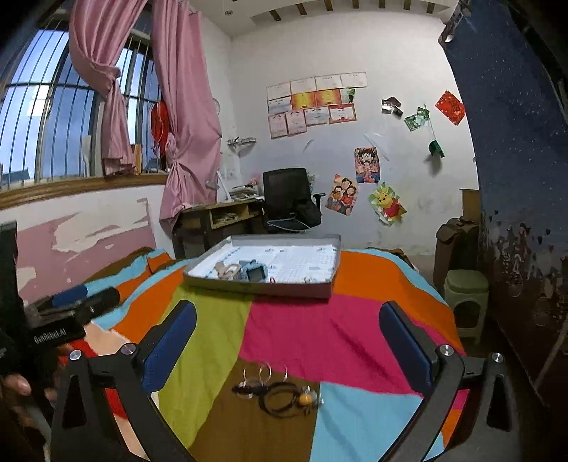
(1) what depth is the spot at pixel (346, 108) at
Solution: About 191 cm
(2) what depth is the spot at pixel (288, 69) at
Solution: About 197 cm
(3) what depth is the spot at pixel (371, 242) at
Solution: About 214 cm
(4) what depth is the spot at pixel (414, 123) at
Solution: About 171 cm
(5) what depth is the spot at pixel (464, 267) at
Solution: About 92 cm
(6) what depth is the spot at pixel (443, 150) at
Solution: About 166 cm
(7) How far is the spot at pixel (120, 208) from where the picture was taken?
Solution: About 103 cm
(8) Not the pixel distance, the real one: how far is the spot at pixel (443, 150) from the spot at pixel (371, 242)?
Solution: About 128 cm
